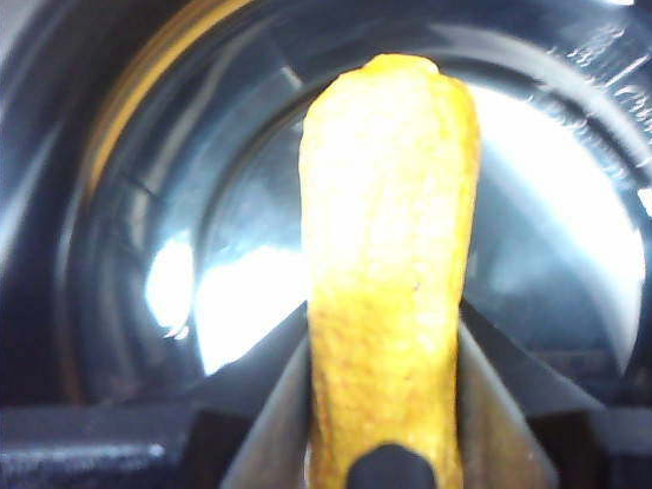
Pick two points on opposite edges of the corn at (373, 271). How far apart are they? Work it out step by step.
Actual size: about 3.1 cm
Opposite edges: (308, 271), (465, 271)
Apparent size = 465 - 308 = 157 px
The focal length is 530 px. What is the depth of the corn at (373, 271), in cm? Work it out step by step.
Distance = focal length * actual size / apparent size = 530 * 3.1 / 157 = 10.5 cm
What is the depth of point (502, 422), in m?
0.09
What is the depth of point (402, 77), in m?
0.10
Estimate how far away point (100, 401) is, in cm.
14.3
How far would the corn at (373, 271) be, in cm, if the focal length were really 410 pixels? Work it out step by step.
Distance = focal length * actual size / apparent size = 410 * 3.1 / 157 = 8.1 cm
